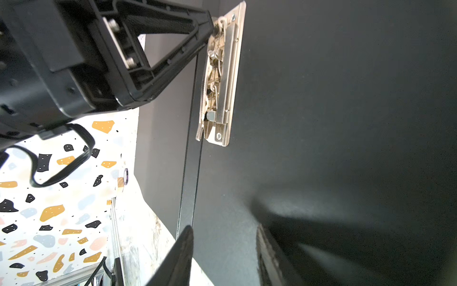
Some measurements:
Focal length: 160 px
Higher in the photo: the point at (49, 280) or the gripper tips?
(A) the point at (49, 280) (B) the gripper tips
(B) the gripper tips
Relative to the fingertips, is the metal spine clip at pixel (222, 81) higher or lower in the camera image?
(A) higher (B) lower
(A) higher
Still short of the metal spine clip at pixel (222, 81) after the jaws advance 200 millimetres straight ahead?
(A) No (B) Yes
(A) No
